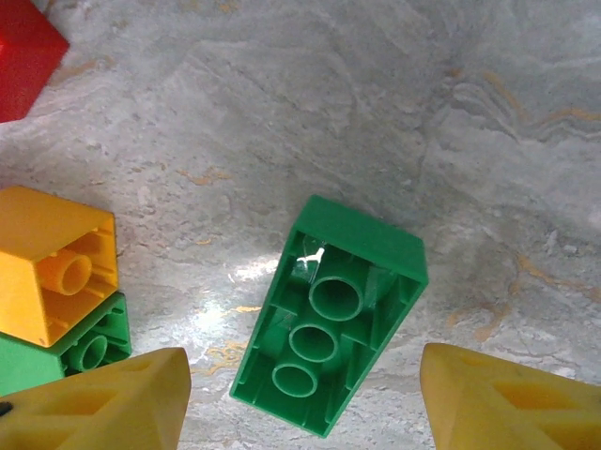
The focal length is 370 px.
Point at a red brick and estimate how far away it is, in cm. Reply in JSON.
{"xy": [23, 56], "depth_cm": 9.1}
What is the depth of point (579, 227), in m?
0.088
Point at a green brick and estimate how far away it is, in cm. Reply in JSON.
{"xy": [329, 328], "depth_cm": 9.2}
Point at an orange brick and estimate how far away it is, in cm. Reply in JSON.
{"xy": [56, 272], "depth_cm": 10.7}
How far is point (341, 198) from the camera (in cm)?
9.9
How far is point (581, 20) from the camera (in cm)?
7.1
